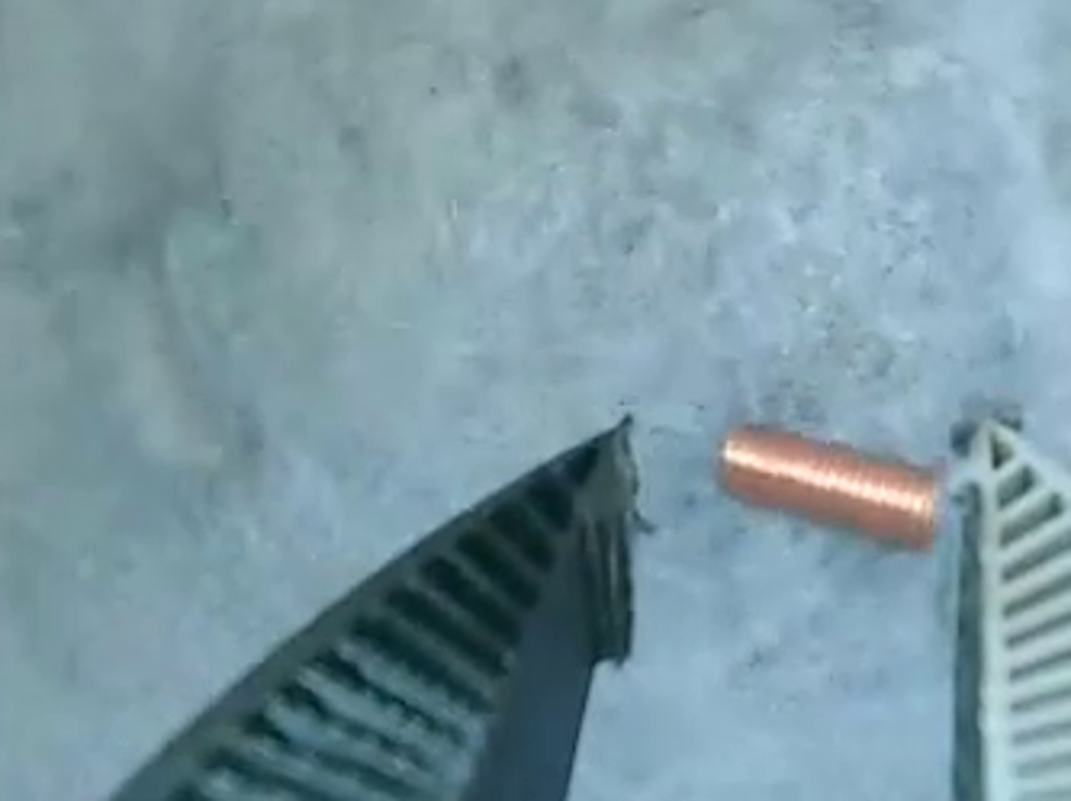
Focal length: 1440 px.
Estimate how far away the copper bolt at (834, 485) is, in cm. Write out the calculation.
True size ≈ 2.7 cm
Edge pixels: (722, 456), (936, 513)
Size in pixels = √((936 − 722)² + (513 − 456)²) = 221 px
Distance = focal length × true size / size in pixels = 1440 × 2.7 / 221 = 17.6 cm
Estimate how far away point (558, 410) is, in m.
0.192
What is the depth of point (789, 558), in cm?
18.0
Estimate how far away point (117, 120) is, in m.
0.219
